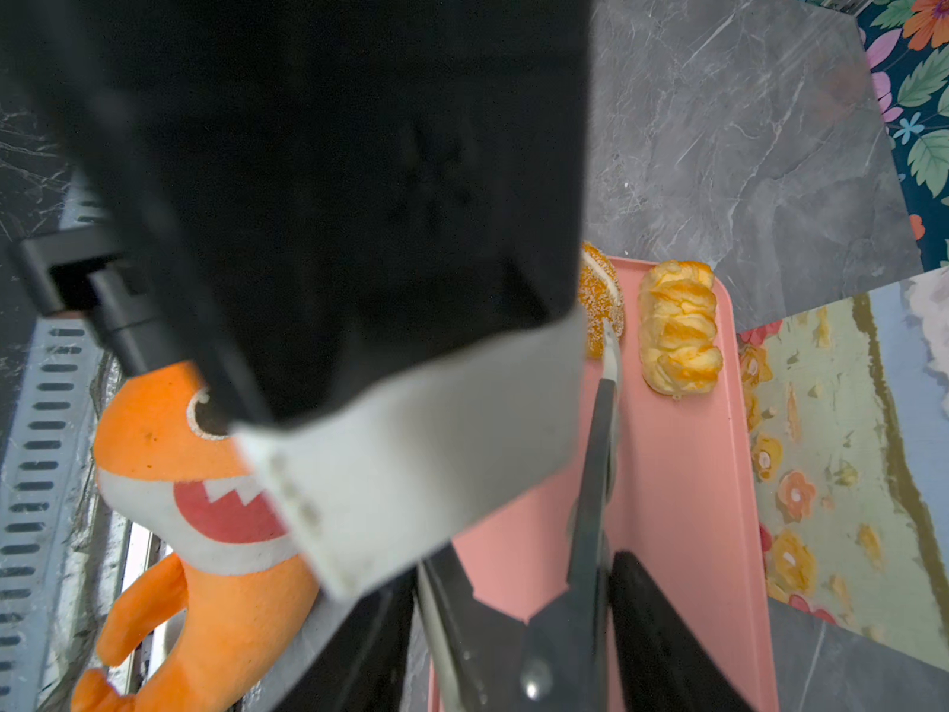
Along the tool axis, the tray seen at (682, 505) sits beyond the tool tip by 18.1 centimeters.
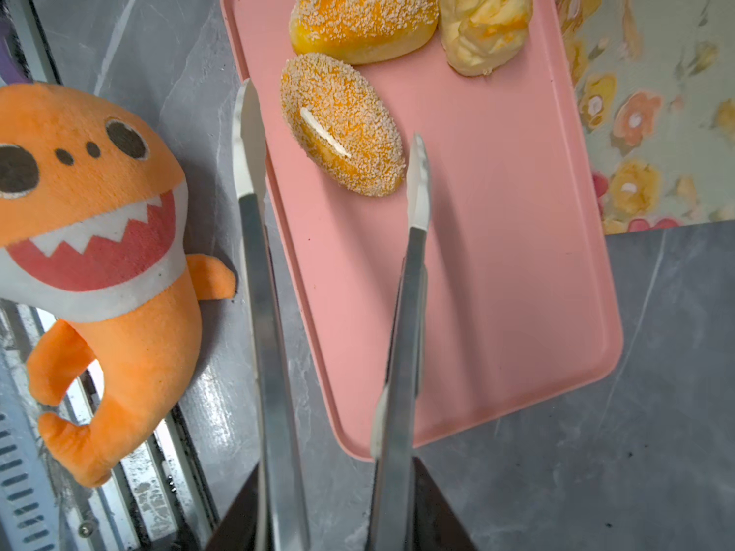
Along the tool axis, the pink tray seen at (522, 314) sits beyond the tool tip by 18.7 centimeters.
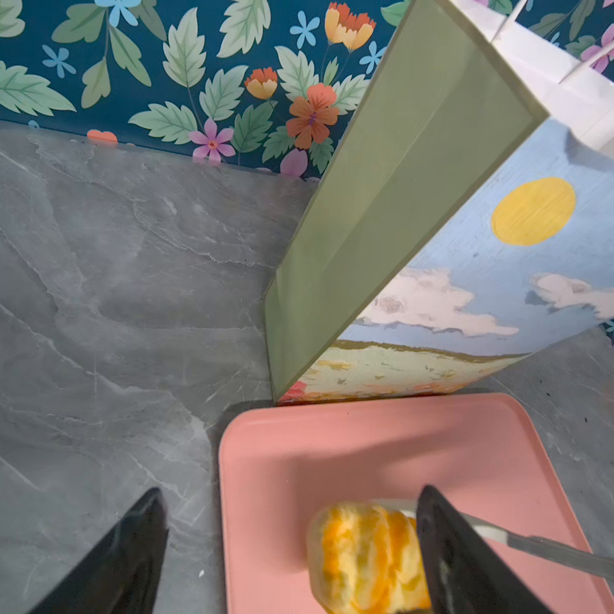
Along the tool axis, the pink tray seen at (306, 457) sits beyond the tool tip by 15.2 centimeters.
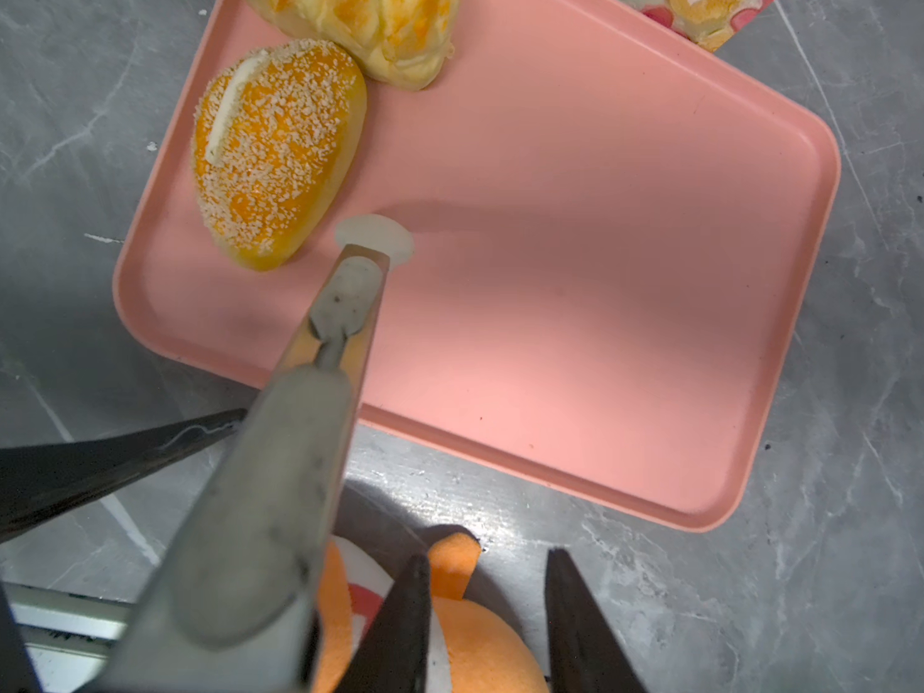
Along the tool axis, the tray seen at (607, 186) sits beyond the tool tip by 21.3 centimeters.
